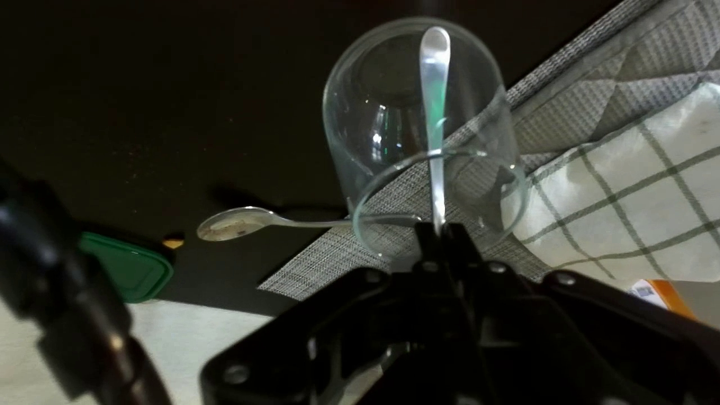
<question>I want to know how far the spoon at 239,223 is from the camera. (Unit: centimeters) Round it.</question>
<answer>I'd estimate 31 cm.</answer>
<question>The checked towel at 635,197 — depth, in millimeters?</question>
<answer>Approximately 264 mm.</answer>
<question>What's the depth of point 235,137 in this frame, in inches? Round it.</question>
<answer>Maybe 10 in.</answer>
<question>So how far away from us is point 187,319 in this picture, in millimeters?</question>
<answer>That's 414 mm.</answer>
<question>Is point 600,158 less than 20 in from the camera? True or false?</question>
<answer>true</answer>
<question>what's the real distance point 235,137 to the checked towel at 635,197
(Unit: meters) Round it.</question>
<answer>Estimated: 0.26 m.</answer>
